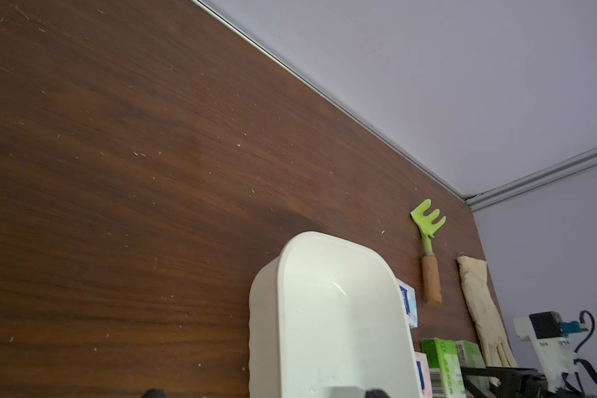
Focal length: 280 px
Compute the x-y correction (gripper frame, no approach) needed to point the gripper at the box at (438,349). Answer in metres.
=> right by 0.226 meters; down by 0.213 meters
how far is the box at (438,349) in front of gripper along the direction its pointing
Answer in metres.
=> approx. 0.207 meters
